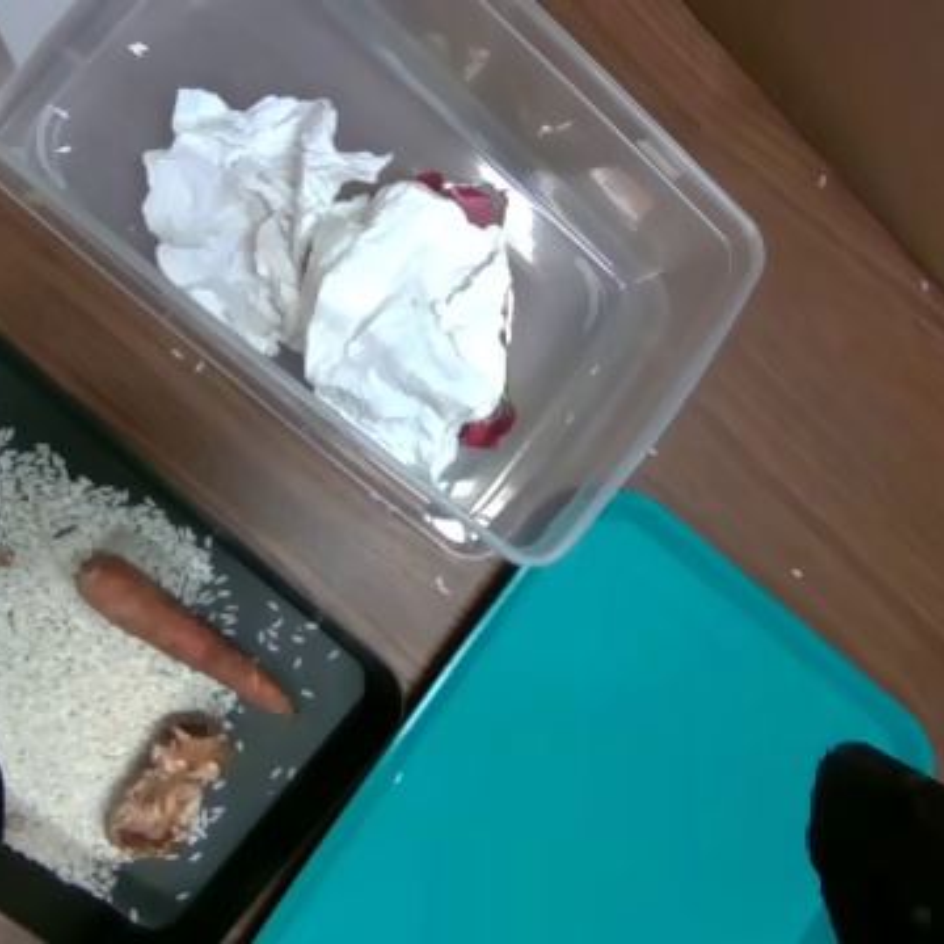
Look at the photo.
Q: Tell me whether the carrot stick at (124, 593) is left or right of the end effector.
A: Looks like left.
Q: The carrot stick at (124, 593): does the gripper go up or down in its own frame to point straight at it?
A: You'd move down.
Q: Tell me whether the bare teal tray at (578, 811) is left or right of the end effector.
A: Looks like right.
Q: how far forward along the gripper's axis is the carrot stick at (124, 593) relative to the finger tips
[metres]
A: The carrot stick at (124, 593): 0.250 m.
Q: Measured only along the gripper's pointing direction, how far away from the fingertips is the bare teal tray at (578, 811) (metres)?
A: 0.268 m ahead.
